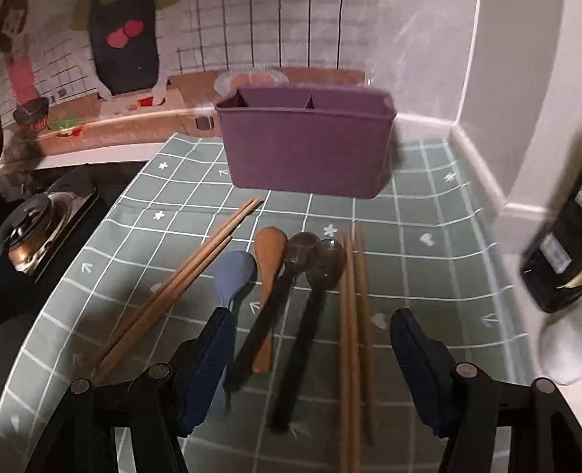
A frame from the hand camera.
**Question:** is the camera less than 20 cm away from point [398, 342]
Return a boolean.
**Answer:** True

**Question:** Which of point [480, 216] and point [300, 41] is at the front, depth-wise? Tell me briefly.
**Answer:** Looks like point [480, 216].

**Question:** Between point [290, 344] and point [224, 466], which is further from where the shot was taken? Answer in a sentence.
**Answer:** I'd go with point [290, 344].

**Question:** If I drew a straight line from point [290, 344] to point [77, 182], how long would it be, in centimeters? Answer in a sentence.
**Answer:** They're about 36.2 cm apart.

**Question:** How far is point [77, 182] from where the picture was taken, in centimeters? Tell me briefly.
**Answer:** 33.0 cm from the camera.

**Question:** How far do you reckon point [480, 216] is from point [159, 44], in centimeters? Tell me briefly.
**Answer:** approx 51.0 cm

